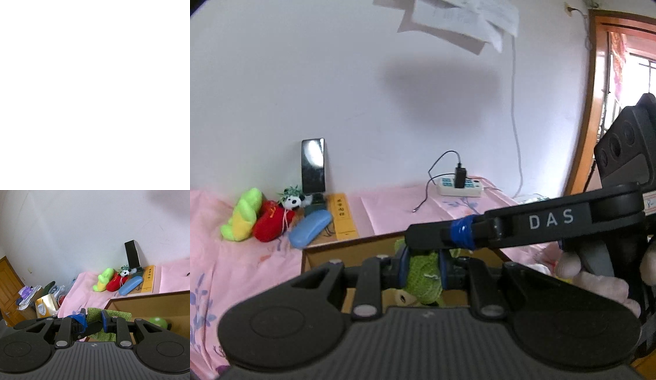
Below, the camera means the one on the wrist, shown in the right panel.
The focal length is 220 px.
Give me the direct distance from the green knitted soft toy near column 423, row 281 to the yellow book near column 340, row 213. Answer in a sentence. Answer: distance from the green knitted soft toy near column 423, row 281 to the yellow book near column 340, row 213 is roughly 51.9 centimeters
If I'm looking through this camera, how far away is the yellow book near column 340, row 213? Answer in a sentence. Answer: Relative to the camera, the yellow book near column 340, row 213 sits at a depth of 58.7 centimeters.
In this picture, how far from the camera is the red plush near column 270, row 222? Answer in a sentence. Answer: The camera depth at the red plush near column 270, row 222 is 44.9 centimeters.
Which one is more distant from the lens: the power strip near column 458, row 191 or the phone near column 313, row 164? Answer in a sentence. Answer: Measured from the camera, the farther of the power strip near column 458, row 191 and the phone near column 313, row 164 is the power strip.
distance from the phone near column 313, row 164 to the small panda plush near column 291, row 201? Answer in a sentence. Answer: The phone near column 313, row 164 and the small panda plush near column 291, row 201 are 12.4 centimeters apart.
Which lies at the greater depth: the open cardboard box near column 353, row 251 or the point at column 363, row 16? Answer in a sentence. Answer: Between the open cardboard box near column 353, row 251 and the point at column 363, row 16, the one lying at greater depth is the point at column 363, row 16.
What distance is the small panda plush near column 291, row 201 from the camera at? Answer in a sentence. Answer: The z-distance from the camera to the small panda plush near column 291, row 201 is 51.4 centimeters.
